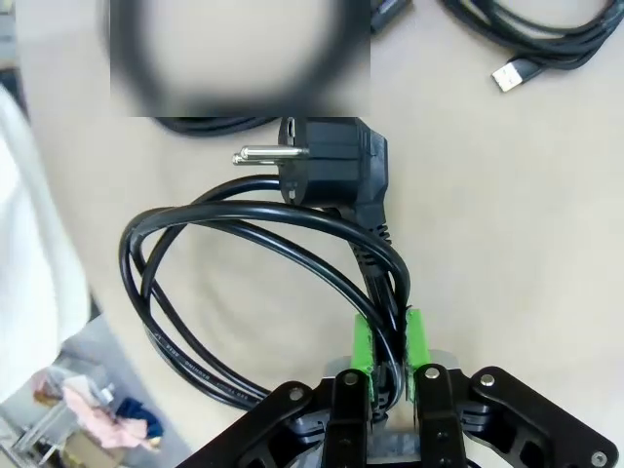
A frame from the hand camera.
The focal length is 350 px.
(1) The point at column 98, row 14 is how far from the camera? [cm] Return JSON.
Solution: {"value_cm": 18.2}
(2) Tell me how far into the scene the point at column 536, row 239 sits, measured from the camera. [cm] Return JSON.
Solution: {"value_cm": 18.6}
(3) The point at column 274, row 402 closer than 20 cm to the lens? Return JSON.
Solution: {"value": true}
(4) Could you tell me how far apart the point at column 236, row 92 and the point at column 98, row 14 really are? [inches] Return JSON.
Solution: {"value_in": 5.2}
